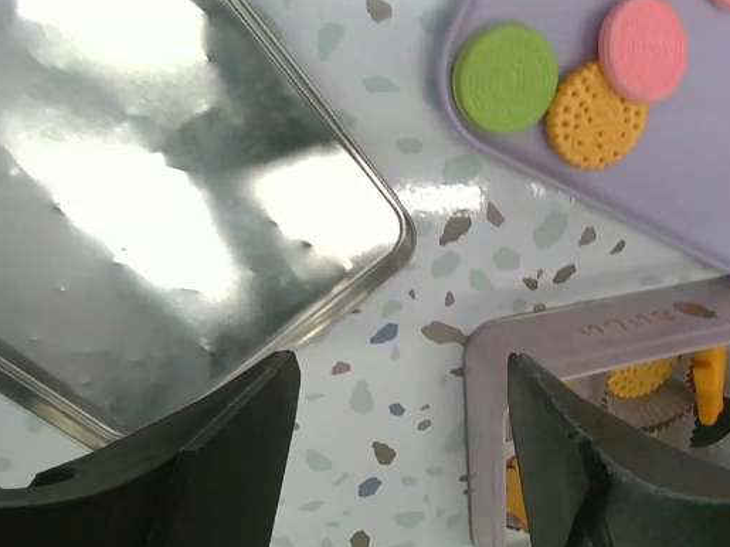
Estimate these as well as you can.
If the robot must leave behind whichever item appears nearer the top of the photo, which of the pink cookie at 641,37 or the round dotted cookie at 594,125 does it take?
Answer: the round dotted cookie
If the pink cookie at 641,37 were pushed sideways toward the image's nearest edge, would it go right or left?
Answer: right
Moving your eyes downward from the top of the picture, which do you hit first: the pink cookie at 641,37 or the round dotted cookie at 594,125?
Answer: the pink cookie
